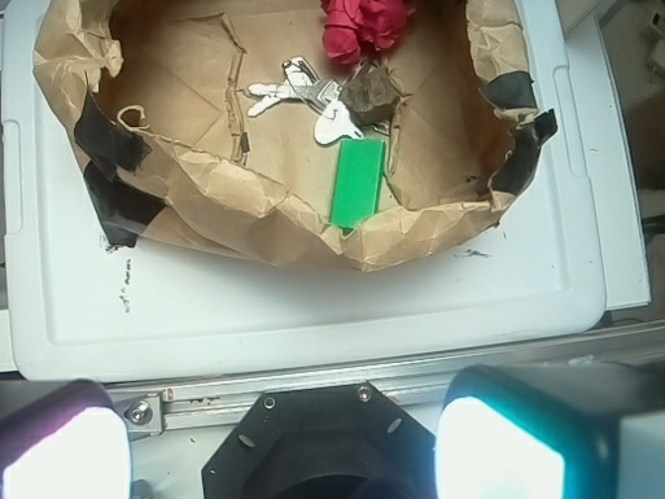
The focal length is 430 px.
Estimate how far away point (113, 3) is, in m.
0.220
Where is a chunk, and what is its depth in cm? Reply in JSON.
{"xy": [368, 92], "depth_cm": 26.6}
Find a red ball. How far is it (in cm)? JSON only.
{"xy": [363, 17], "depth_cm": 26.7}
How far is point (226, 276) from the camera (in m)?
0.282
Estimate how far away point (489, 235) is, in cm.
27.9
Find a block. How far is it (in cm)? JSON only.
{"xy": [357, 182], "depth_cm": 27.7}
